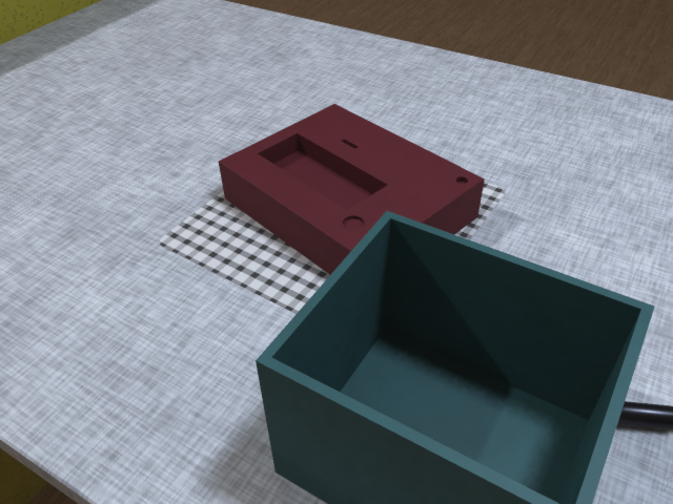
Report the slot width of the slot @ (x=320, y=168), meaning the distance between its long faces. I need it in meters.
approximately 0.054 meters
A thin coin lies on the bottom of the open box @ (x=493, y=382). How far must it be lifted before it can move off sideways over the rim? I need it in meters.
approximately 0.118 meters
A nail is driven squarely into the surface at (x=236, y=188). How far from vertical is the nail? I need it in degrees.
approximately 90 degrees
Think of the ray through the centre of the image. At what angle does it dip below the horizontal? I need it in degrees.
approximately 43 degrees
